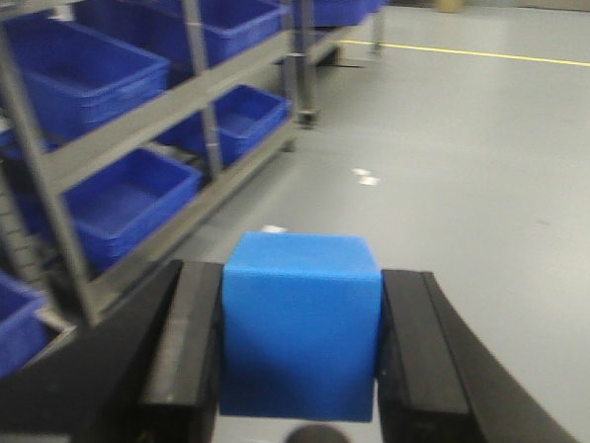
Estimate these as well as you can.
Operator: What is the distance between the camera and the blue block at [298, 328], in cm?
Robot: 10.6 cm
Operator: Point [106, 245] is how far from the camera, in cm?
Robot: 133.0 cm
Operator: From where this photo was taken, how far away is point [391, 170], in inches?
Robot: 83.3 in
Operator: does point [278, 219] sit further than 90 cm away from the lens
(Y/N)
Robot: Y
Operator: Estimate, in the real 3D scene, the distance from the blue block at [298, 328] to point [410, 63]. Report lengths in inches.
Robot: 134.4 in
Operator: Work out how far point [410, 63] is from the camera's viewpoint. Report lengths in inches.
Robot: 127.9 in
